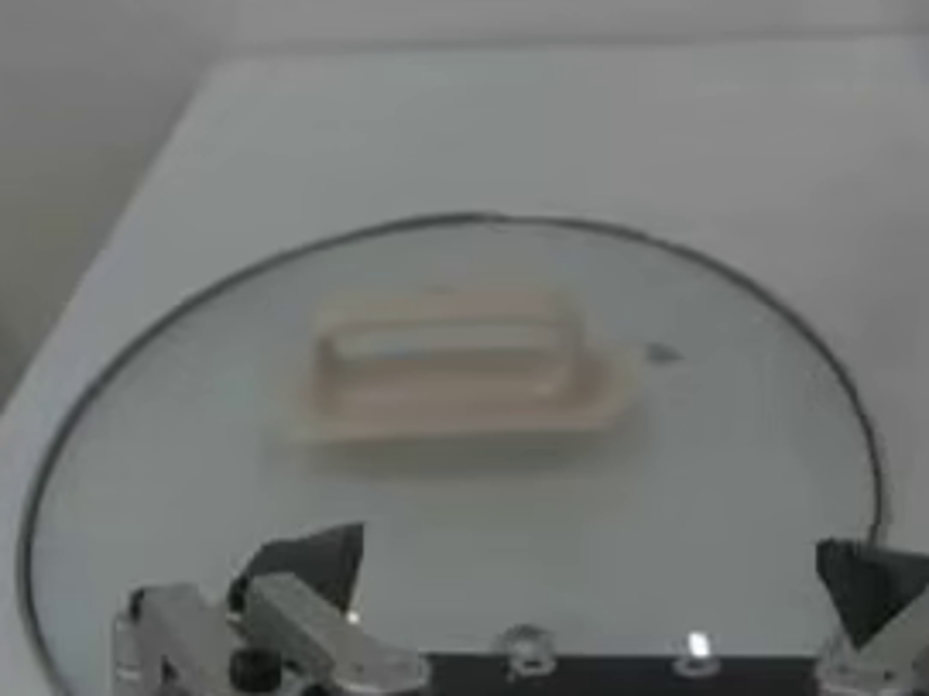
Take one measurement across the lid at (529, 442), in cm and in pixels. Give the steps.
Physical size ~ 28.7 cm
Edges: (35, 484), (865, 415)
Size in pixels = sqrt((865 - 35)**2 + (484 - 415)**2) = 833 px
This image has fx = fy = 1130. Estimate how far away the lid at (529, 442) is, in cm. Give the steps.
Depth = focal length * physical size / size in pixels = 1130 * 28.7 / 833 = 38.9 cm
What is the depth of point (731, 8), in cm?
63.3
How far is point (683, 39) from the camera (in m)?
0.642
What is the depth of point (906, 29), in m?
0.637
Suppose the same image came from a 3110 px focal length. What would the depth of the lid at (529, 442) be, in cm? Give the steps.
Depth = focal length * physical size / size in pixels = 3110 * 28.7 / 833 = 107.2 cm
